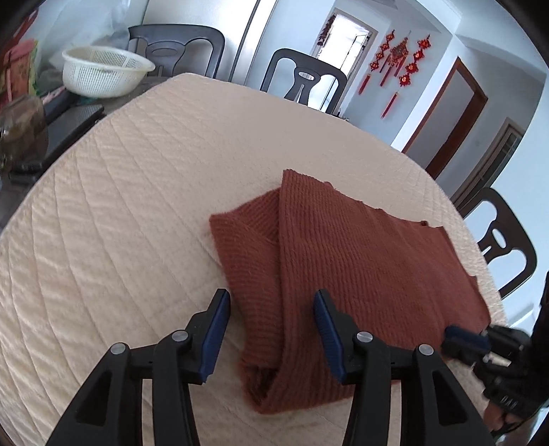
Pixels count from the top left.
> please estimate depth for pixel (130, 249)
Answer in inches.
4.8in
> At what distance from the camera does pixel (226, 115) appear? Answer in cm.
31.5cm
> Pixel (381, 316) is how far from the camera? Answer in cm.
13.3cm
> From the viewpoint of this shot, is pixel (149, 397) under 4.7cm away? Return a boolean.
false
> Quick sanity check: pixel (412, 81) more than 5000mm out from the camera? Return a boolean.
false
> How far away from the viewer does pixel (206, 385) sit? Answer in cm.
8.6cm
